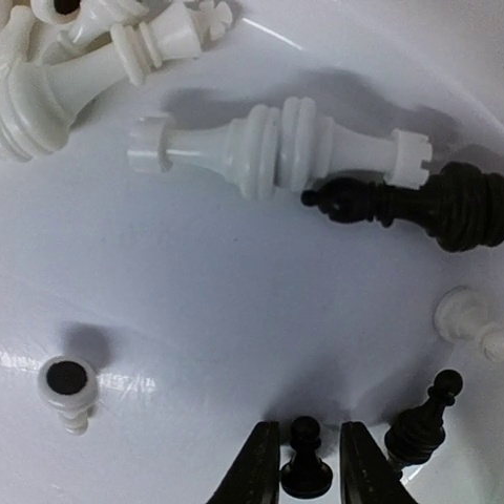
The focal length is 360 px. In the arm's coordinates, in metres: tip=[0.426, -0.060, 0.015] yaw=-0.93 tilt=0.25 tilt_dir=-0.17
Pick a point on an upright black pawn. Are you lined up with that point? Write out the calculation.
Upright black pawn: at (306, 462)
Where the gripper would land: (311, 440)
Gap right in the image ≈ -0.003 m
Gap up in the image ≈ -0.004 m
Image right, in the arm's axes = (cos(yaw), sin(yaw)) = (cos(-0.93), sin(-0.93)) = (0.598, -0.802)
Image up, in the arm's axes = (-sin(yaw), cos(yaw)) = (0.802, 0.598)
Move = gap right × image right + gap up × image up = -0.003 × (0.598, -0.802) + (-0.004) × (0.802, 0.598) = (-0.005, 0.000) m
Target = tip + move = (0.426, -0.060) + (-0.005, 0.000) = (0.421, -0.060) m
Distance to move = √((-0.005)² + 0.000²) = 0.005 m
Lined up (within 0.02 m)? 0.005 < 0.02, so yes
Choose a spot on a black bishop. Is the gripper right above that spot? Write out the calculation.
Black bishop: at (351, 201)
Where the gripper would land: (311, 440)
Gap right in the image ≈ 0.007 m
Gap up in the image ≈ 0.067 m
Image right, in the arm's axes = (cos(yaw), sin(yaw)) = (cos(-0.93), sin(-0.93)) = (0.598, -0.802)
Image up, in the arm's axes = (-sin(yaw), cos(yaw)) = (0.802, 0.598)
Move = gap right × image right + gap up × image up = 0.007 × (0.598, -0.802) + 0.067 × (0.802, 0.598) = (0.058, 0.034) m
Target = tip + move = (0.426, -0.060) + (0.058, 0.034) = (0.484, -0.026) m
Distance to move = √(0.058² + 0.034²) = 0.067 m
Lined up (within 0.02 m)? 0.067 ≥ 0.02, so no
